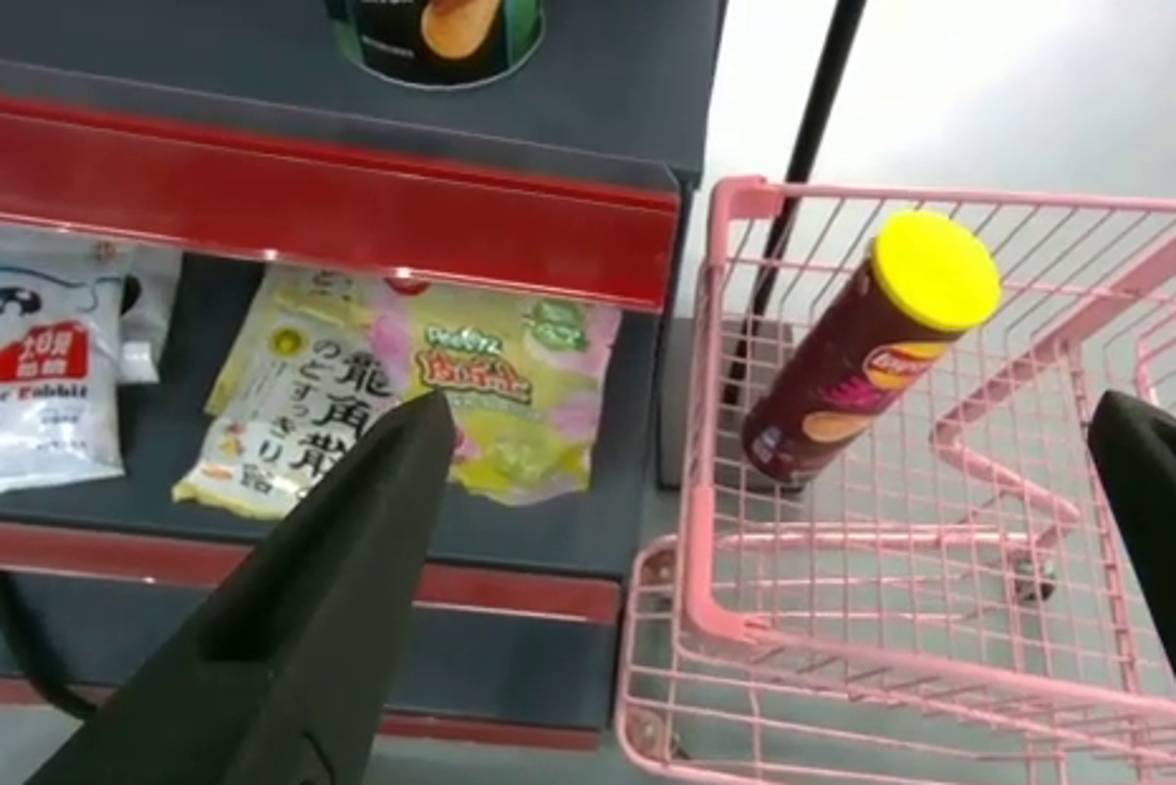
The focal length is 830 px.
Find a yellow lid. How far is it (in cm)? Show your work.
Location: (934, 268)
Endpoints: (885, 222), (983, 320)
Apparent span = sqrt((983 - 885)^2 + (320 - 222)^2) = 139 px
True span ≈ 6.8 cm
Distance = focal length * true span / apparent span = 830 * 6.8 / 139 = 40.6 cm
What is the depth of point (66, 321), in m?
0.607
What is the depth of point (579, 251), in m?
0.262
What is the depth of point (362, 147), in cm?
24.5
